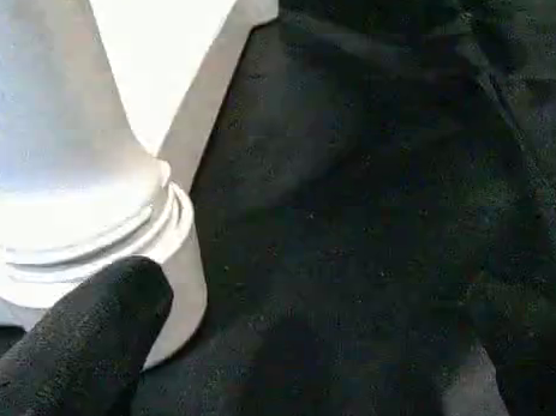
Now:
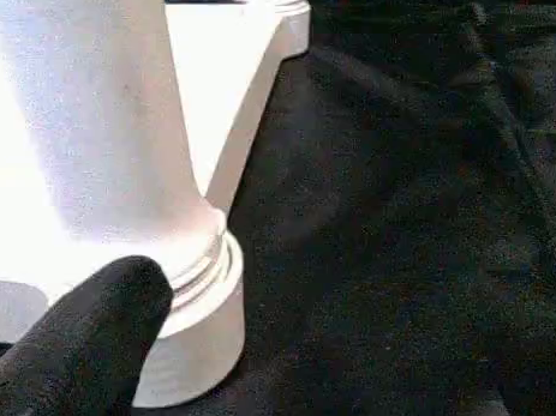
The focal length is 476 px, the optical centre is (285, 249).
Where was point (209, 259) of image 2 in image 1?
[151, 209]
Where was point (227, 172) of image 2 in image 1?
[188, 135]
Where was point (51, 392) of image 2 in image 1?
on the gripper
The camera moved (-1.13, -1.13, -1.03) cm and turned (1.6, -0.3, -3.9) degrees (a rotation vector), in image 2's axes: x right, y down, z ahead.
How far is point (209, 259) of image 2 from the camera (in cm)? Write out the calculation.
In image 1: (151, 209)
Lens distortion: small
Corrected for the turn = (151, 209) rotated by (-1.6, 0.3, 3.9) degrees = (157, 214)
Shift in x = 157 - 209 = -52 px
Pixels from centre = 157 - 285 = -128 px
Depth = (focal length * move right - pixels from centre * move ahead) / shift = (476 * (-1.13) - (-128) * (-1.03)) / (-52) = (-537.88 - 131.84) / (-52) = -669.72 / (-52) = 12.9 cm
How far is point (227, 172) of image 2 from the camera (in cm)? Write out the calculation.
In image 1: (188, 135)
Lens distortion: small
Corrected for the turn = (188, 135) rotated by (-1.6, 0.3, 3.9) degrees = (199, 143)
Shift in y = 143 - 172 = -29 px
Pixels from centre = 143 - 249 = -106 px
Depth = (focal length * move down - pixels from centre * move ahead) / shift = (476 * (-1.13) - (-106) * (-1.03)) / (-29) = (-537.88 - 109.18) / (-29) = -647.06 / (-29) = 22.3 cm
